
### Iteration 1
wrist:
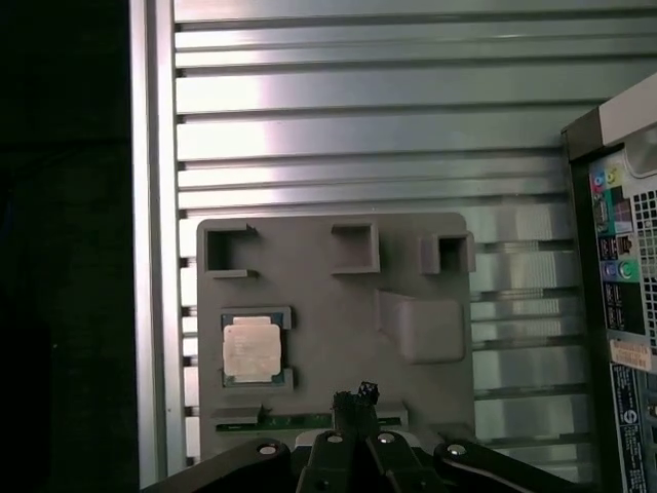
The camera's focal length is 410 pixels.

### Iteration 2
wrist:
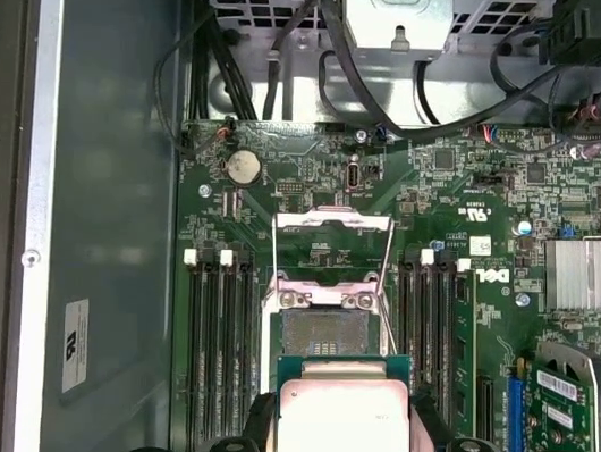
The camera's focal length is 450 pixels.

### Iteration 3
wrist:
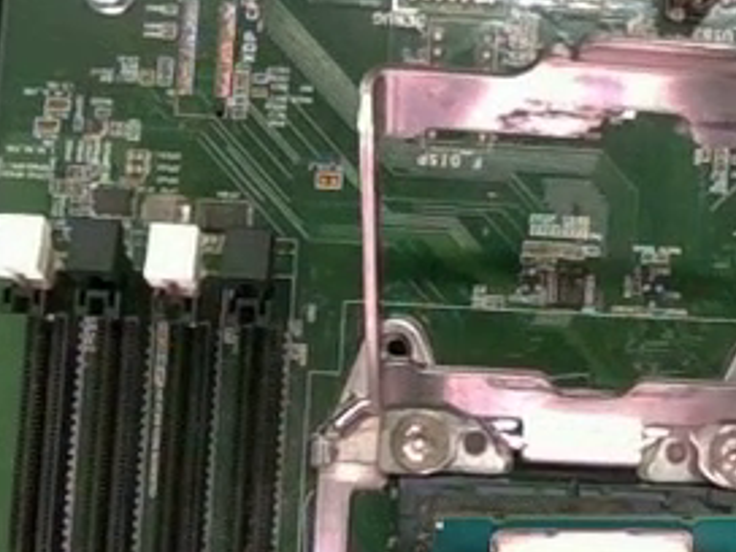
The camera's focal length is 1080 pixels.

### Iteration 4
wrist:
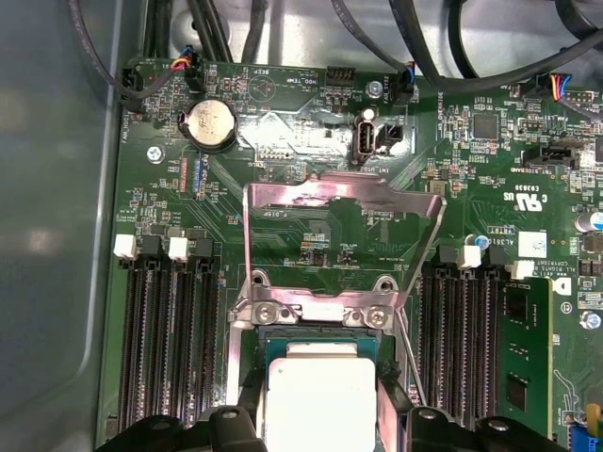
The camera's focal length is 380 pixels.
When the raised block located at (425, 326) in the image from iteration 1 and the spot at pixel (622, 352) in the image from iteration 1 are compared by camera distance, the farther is the spot at pixel (622, 352) in the image from iteration 1.

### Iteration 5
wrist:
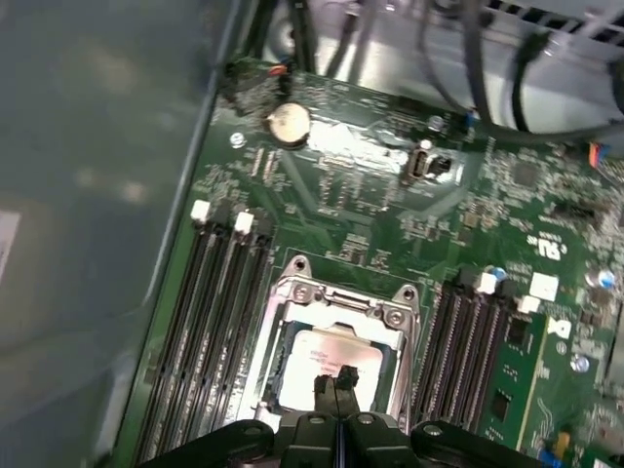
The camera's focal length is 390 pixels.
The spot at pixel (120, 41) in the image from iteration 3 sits 16.9 centimetres from the camera.
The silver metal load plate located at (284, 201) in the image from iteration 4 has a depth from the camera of 16.3 centimetres.
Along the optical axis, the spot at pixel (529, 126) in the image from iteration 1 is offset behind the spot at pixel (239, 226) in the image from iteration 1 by 5.3 centimetres.
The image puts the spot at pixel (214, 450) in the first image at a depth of 31.5 centimetres.
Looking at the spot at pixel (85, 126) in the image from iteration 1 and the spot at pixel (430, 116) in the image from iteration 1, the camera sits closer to the spot at pixel (430, 116) in the image from iteration 1.
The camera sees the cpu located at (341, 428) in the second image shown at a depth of 14.5 centimetres.
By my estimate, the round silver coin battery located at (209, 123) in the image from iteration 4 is 15.9 centimetres from the camera.
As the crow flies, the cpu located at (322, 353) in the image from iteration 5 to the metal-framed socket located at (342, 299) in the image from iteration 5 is 2.7 centimetres.
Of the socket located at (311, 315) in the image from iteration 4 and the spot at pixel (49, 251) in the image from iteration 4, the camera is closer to the spot at pixel (49, 251) in the image from iteration 4.
